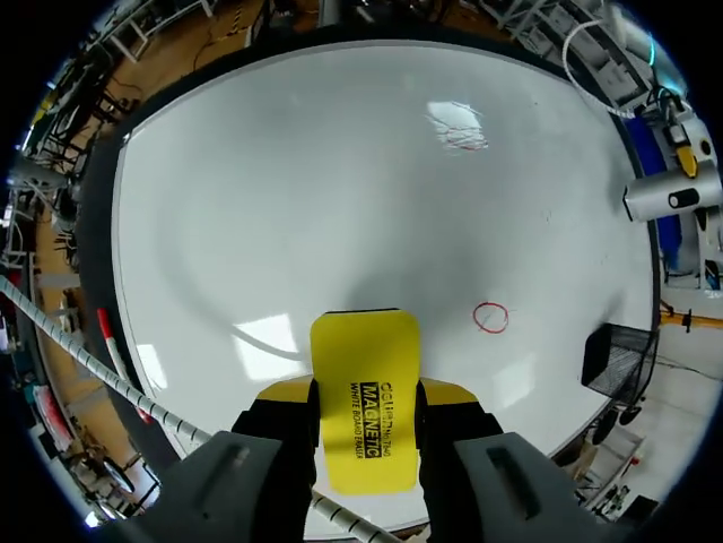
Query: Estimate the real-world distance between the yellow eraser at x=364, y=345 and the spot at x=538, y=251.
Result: It's about 19.3 cm.
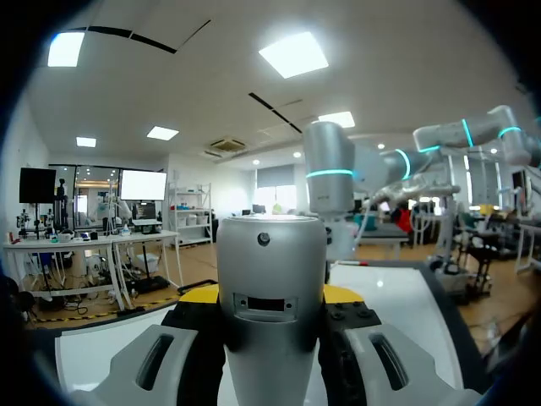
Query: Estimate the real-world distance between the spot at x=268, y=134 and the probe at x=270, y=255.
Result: It's about 403.0 cm.
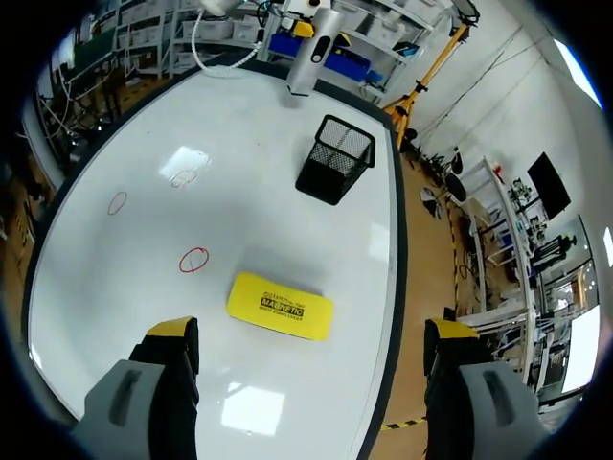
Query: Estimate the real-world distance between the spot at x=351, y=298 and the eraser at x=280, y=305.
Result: It's about 10.2 cm.
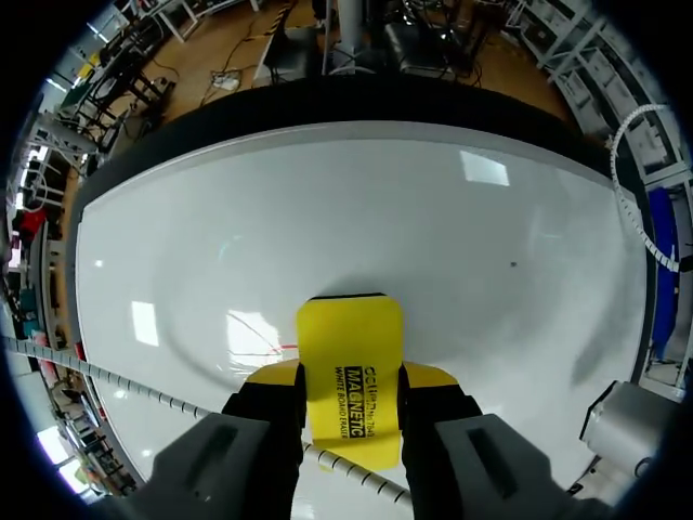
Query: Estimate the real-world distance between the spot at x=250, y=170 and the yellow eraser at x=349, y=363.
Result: It's about 13.1 cm.
